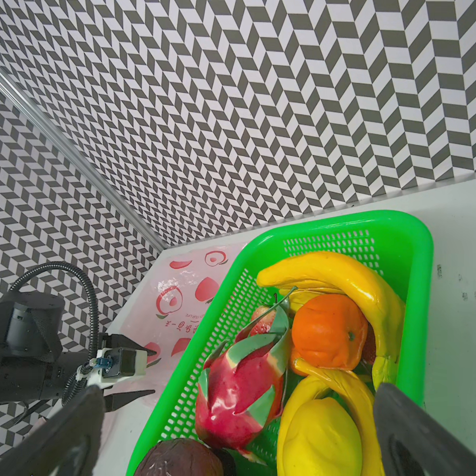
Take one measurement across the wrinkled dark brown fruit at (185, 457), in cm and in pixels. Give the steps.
True size ≈ 6.5 cm
Endpoints: (145, 457), (217, 457)
Apparent size = 217 − 145 = 72 px
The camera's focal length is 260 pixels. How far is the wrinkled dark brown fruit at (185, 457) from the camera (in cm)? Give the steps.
Depth = focal length × true size ÷ apparent size = 260 × 6.5 ÷ 72 = 23.5 cm
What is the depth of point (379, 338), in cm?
25.1
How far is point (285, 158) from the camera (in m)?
0.535
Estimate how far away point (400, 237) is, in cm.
28.9
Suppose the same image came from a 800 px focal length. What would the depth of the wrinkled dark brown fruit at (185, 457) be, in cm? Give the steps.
Depth = focal length × true size ÷ apparent size = 800 × 6.5 ÷ 72 = 72.2 cm
